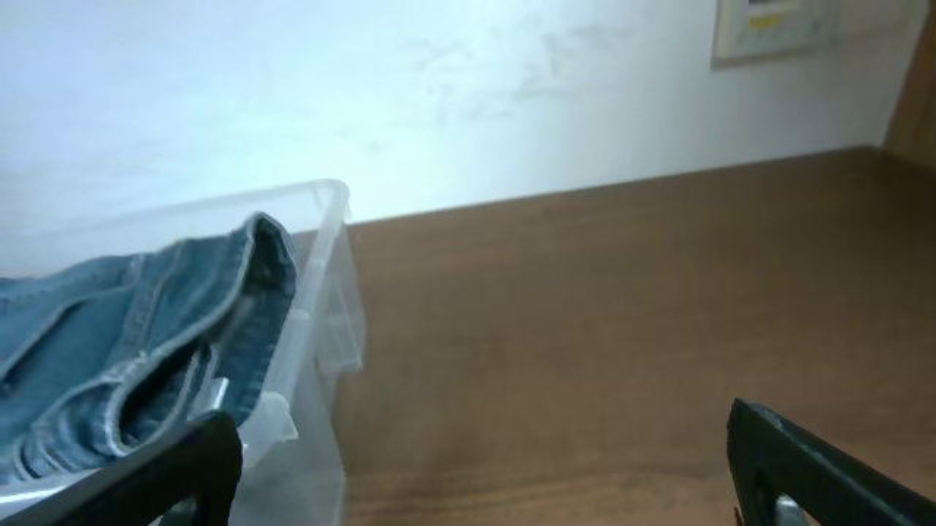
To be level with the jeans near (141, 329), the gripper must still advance 6.5 in.
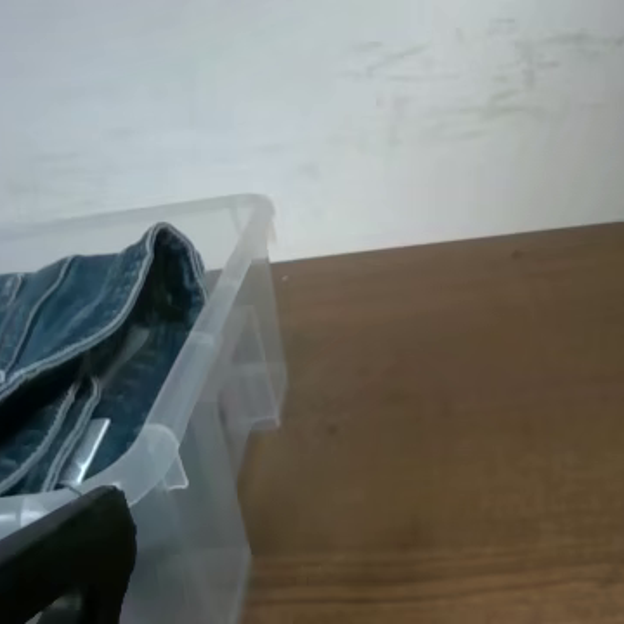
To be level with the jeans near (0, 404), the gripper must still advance 3.9 in.
